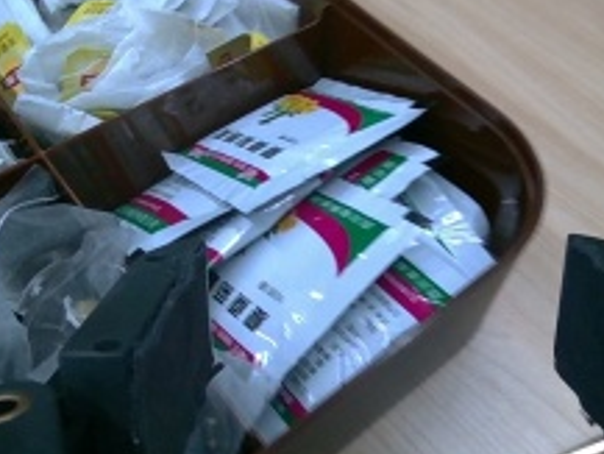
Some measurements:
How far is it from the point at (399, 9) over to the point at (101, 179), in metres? Somewhere around 0.203 m.
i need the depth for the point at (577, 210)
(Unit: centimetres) Estimated at 25.9 cm.
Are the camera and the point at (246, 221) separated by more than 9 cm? yes
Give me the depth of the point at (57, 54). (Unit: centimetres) Roughly 23.2 cm from the viewpoint.
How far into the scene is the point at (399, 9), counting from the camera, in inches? Roughly 13.4 in.
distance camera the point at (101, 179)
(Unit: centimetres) Somewhere near 22.1 cm.
